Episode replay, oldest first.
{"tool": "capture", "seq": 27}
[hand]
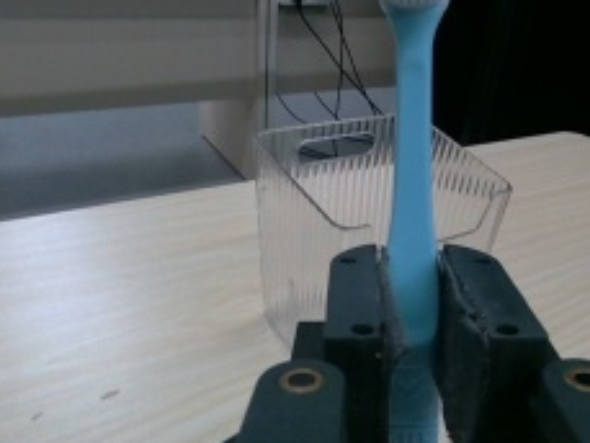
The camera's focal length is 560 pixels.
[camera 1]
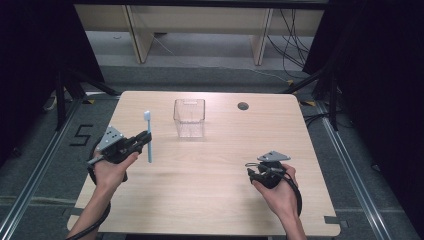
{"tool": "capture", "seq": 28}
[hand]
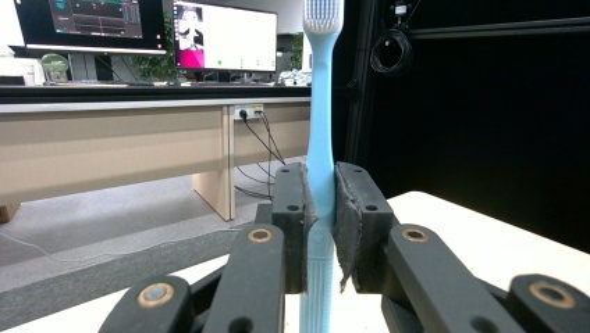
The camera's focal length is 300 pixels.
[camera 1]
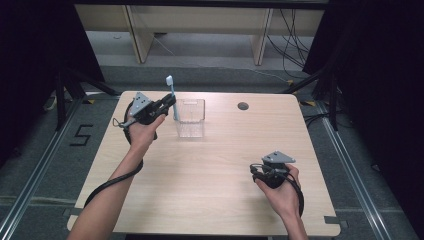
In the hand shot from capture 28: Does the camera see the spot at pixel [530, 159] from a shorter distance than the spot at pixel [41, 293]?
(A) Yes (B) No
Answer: A
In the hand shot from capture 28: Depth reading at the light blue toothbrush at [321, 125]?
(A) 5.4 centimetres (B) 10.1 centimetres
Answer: B
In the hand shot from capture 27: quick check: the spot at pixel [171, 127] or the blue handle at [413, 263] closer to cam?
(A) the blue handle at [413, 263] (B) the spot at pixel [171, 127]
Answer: A
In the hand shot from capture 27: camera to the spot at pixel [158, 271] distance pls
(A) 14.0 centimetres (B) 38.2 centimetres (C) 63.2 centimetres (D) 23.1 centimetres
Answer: B
